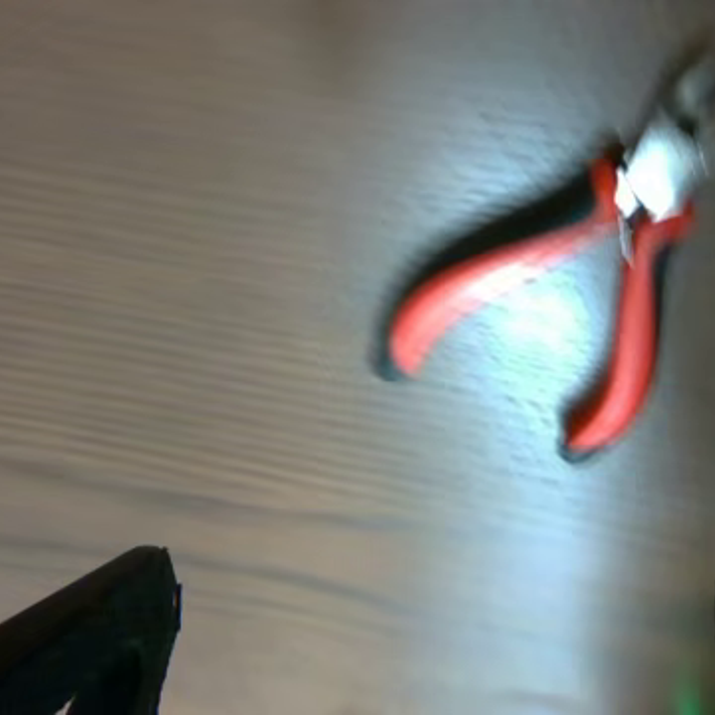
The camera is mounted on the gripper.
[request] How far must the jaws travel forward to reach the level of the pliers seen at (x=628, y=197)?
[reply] 70 millimetres
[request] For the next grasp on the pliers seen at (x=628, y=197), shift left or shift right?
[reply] right
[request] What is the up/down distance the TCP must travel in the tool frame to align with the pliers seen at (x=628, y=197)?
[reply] up 42 millimetres
